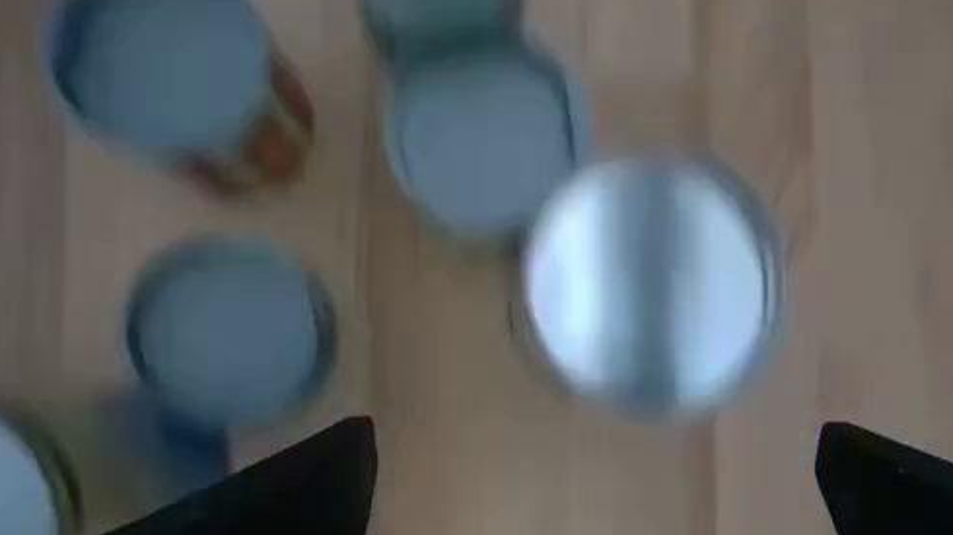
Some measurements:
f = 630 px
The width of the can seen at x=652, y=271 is 0.070 m.
